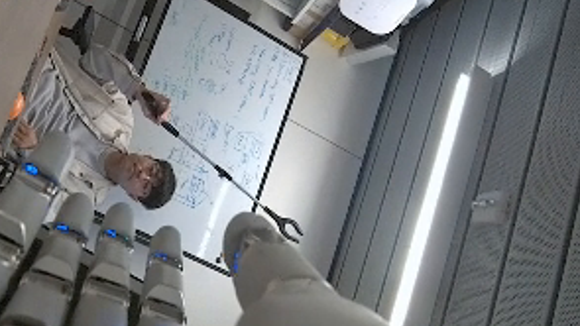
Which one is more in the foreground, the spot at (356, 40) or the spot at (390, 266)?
It looks like the spot at (390, 266) is nearer.
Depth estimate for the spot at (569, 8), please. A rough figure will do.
About 7ft from the camera.
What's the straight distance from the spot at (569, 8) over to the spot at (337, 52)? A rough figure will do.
Close to 3ft.
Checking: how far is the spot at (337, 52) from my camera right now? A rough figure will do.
About 9ft from the camera.
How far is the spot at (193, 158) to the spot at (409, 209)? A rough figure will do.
3ft or so.
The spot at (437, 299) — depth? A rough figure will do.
6ft, roughly.
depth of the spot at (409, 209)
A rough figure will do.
The depth is 7ft.
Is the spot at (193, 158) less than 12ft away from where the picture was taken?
Yes
